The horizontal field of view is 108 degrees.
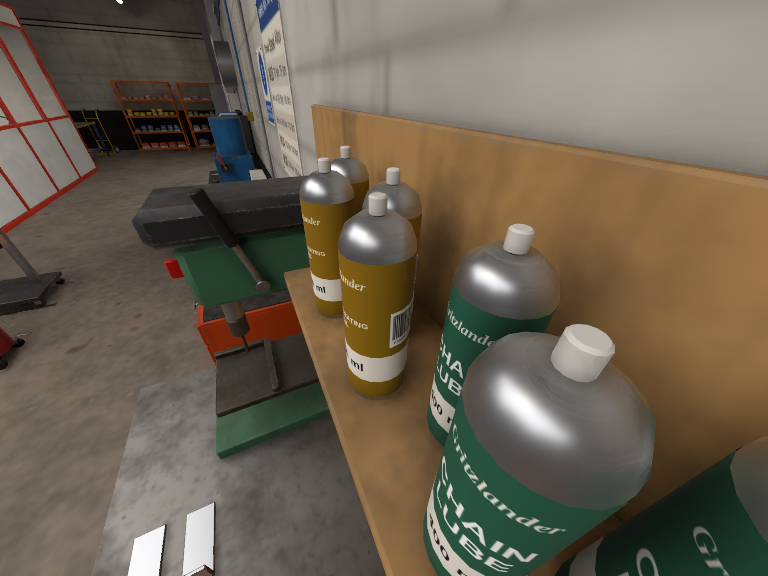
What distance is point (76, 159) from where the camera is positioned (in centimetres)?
607.0

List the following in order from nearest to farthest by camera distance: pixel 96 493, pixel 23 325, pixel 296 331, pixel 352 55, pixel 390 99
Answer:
pixel 390 99 < pixel 352 55 < pixel 296 331 < pixel 96 493 < pixel 23 325

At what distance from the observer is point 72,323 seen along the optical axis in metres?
2.440

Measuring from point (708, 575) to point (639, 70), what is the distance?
23.9cm

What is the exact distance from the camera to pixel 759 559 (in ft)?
0.263

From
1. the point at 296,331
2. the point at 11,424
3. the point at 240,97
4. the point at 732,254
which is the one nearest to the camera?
the point at 732,254

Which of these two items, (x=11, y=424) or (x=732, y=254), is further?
(x=11, y=424)

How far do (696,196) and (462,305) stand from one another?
0.127m

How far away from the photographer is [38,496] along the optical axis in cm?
141.0

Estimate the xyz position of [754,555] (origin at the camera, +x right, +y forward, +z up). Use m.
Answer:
(0.108, 0.081, -0.078)

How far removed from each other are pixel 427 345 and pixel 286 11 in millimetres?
1033

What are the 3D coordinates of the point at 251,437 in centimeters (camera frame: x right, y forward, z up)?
(-36.6, 77.1, -41.3)

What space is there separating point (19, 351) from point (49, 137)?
5880mm

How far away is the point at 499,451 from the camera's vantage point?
3.64 inches

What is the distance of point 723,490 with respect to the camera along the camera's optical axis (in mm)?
93

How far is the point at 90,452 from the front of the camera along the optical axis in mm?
1584

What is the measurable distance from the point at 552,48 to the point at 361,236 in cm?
19.7

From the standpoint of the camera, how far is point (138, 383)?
1.959m

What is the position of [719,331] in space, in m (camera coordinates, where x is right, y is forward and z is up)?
(0.174, 0.145, -0.023)

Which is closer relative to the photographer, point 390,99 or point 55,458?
point 390,99

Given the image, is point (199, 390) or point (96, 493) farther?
point (96, 493)

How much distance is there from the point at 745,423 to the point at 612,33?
0.765 ft

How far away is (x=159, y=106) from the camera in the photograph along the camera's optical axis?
8.930 meters
